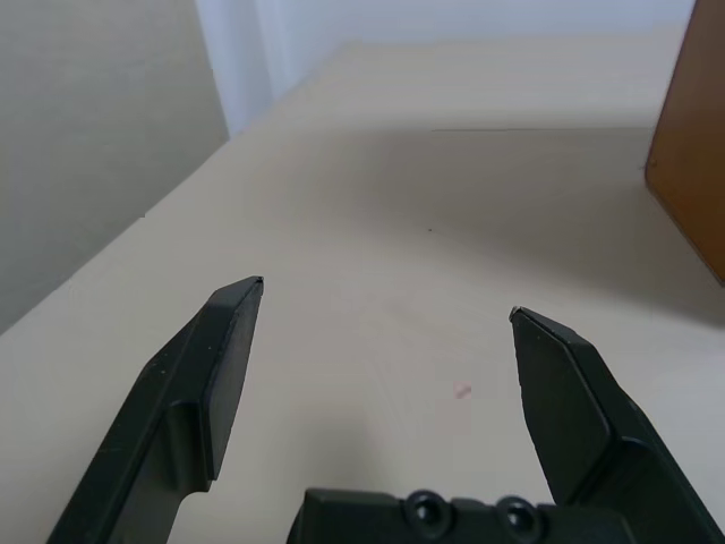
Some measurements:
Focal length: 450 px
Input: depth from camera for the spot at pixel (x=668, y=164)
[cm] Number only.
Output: 27
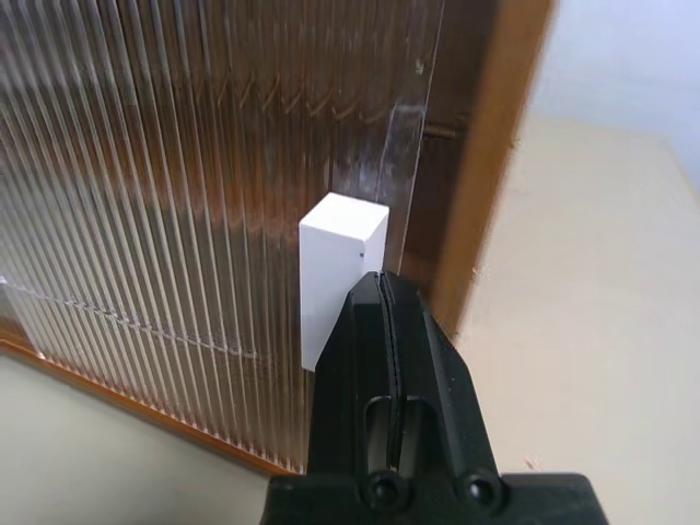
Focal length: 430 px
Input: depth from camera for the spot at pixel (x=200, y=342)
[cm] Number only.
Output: 16
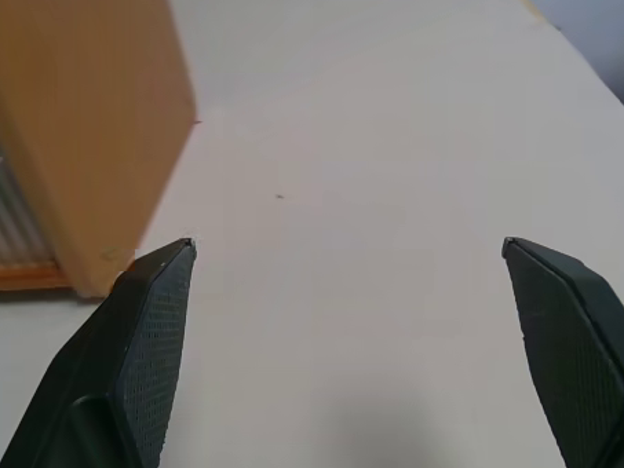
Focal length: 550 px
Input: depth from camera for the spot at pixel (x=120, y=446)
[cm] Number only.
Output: 7
